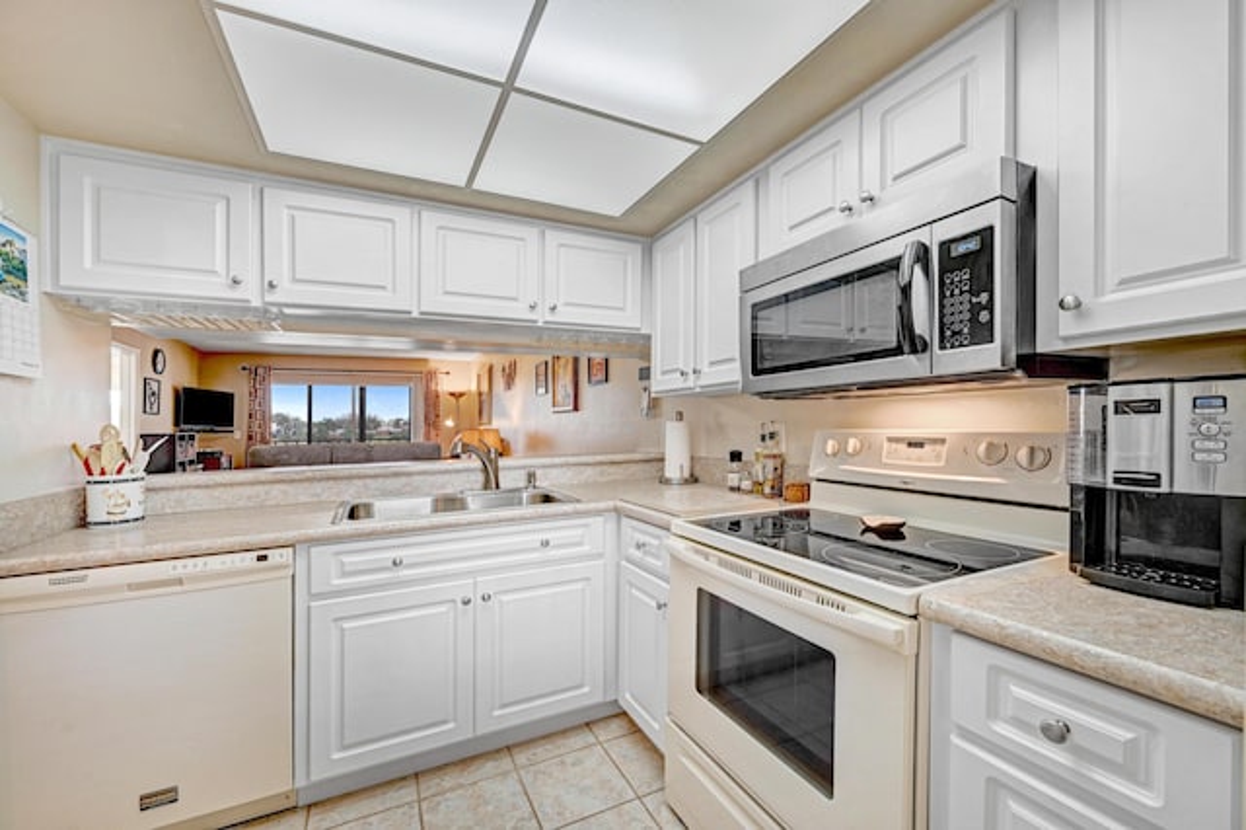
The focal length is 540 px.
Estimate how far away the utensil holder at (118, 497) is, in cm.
171.5
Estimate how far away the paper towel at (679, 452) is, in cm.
257.0
